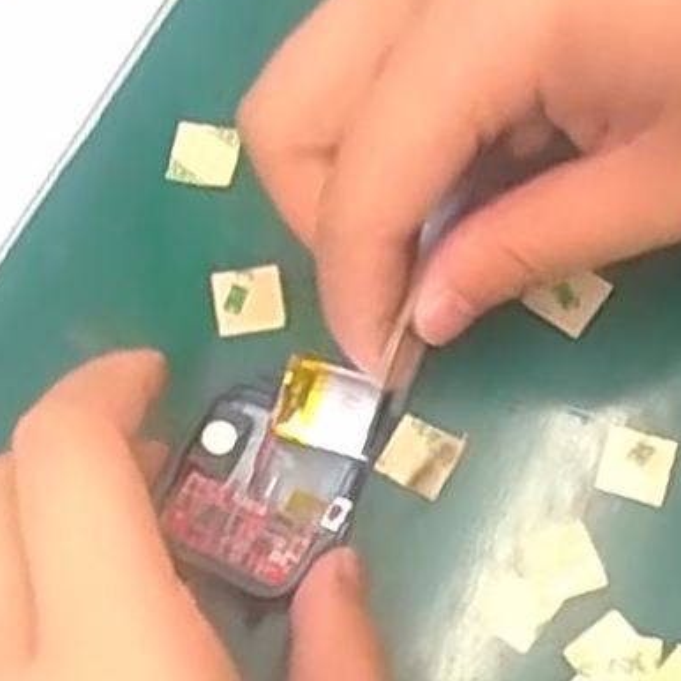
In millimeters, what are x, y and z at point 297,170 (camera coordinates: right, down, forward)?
(-8, -32, 266)

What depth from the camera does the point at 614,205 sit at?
0.253 metres

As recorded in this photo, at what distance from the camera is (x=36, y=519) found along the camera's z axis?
0.725 feet

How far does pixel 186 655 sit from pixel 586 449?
4.43 inches

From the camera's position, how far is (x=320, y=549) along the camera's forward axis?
0.903ft

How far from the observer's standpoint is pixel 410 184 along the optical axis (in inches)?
9.52

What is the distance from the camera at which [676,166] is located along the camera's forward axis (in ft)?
0.805

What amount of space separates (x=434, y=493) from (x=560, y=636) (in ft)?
0.131

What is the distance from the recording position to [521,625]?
0.900ft

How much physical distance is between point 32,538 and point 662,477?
138mm

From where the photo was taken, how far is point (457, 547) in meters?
0.281

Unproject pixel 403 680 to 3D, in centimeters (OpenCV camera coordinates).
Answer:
(1.3, 6.9, 26.9)

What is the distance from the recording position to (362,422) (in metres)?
0.279

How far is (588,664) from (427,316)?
3.10 inches

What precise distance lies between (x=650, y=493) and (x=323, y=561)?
73 millimetres

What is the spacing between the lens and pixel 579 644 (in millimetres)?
273

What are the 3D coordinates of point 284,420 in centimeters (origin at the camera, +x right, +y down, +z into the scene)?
(-1.1, 1.7, 27.8)

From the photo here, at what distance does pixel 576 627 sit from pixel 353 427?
0.062 meters
